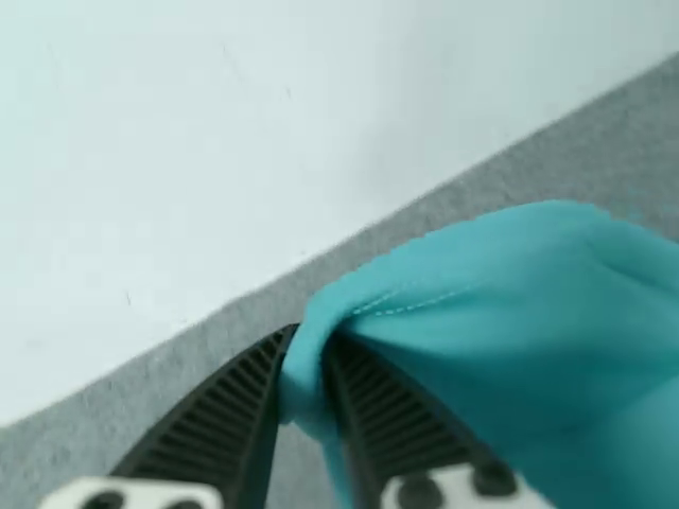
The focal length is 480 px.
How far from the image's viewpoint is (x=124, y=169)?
0.306 metres

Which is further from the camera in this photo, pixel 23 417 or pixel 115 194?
pixel 23 417

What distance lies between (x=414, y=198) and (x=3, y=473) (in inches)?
16.18

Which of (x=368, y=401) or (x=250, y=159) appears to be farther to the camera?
(x=250, y=159)

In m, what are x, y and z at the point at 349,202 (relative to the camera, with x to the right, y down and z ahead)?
(0.009, -0.042, 0.368)

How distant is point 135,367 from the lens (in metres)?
0.402

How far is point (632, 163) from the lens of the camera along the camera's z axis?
1.059 feet

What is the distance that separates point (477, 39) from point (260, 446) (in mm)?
307

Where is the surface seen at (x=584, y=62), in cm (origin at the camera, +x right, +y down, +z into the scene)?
(17.8, -14.0, 34.7)

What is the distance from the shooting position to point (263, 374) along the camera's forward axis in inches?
4.26

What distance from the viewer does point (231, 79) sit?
29.0 cm

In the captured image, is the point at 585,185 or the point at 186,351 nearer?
the point at 585,185

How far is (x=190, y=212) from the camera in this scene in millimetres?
337

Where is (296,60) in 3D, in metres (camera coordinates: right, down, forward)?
(-0.025, -0.119, 0.293)

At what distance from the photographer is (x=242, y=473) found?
80 millimetres

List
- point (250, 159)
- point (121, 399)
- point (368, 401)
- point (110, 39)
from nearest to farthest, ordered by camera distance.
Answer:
point (368, 401), point (110, 39), point (250, 159), point (121, 399)

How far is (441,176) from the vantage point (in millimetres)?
379

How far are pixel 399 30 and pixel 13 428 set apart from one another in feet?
1.501

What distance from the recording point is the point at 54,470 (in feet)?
1.231

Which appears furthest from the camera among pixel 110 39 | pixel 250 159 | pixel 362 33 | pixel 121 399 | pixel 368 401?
pixel 121 399

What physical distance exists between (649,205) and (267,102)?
0.815 feet

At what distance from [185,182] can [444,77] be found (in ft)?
0.620

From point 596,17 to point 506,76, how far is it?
70 millimetres
